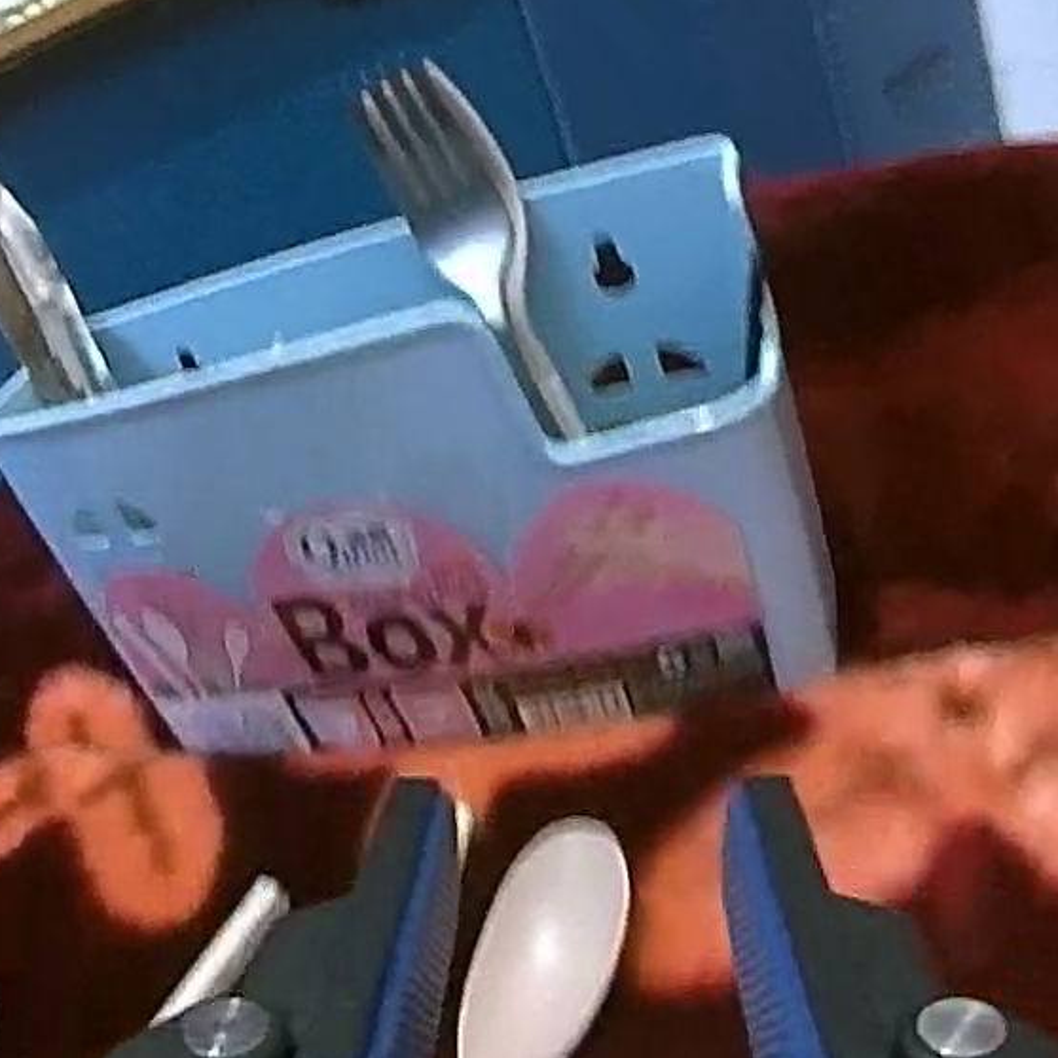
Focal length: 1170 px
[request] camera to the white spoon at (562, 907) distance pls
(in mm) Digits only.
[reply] 208
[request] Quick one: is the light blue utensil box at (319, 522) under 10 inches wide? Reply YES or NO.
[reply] YES.
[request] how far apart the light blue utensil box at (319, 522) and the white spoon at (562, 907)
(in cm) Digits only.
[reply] 9.7
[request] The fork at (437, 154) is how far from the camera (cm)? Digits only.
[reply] 25.6
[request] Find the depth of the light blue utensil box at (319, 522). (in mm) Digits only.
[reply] 247
